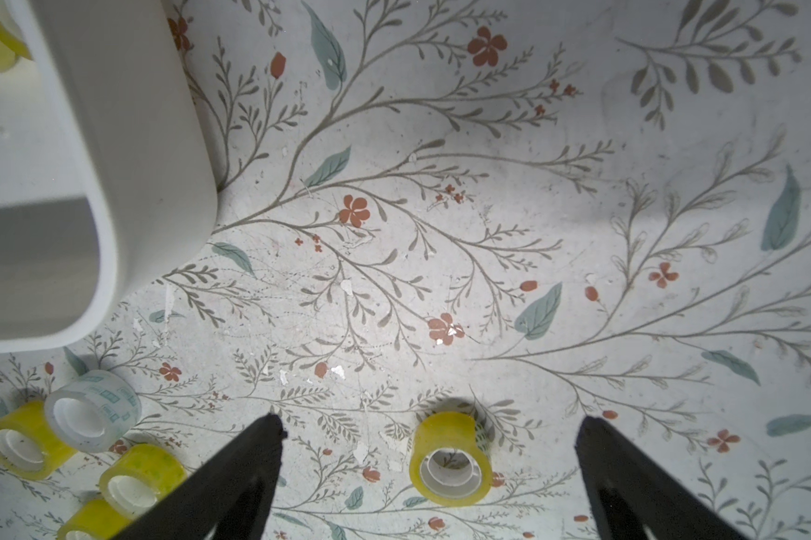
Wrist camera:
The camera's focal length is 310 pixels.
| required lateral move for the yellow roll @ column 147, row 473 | left |
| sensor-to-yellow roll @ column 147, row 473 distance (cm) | 21 |
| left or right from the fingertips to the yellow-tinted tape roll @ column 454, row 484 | right |
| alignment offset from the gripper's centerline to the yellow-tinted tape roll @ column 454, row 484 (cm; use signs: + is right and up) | 1, -11 |
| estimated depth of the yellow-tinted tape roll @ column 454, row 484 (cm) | 19 |
